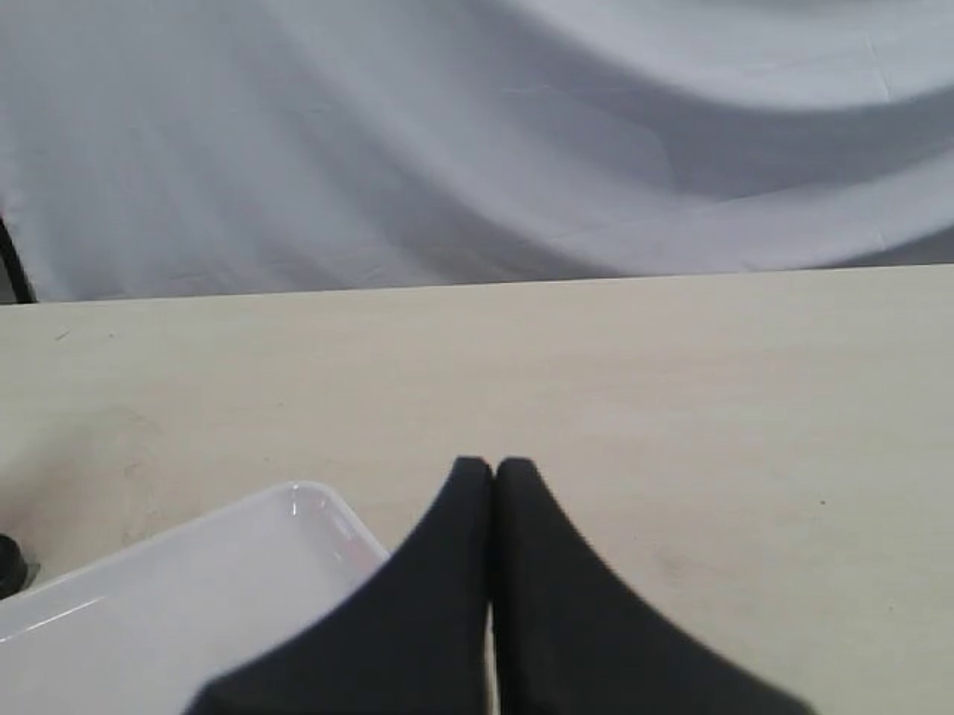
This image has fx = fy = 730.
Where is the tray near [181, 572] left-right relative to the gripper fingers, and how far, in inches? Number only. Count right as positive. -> -6.2
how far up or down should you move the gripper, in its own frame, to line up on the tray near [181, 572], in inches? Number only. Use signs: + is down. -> 7.4
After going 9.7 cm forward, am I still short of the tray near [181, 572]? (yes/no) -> Yes.
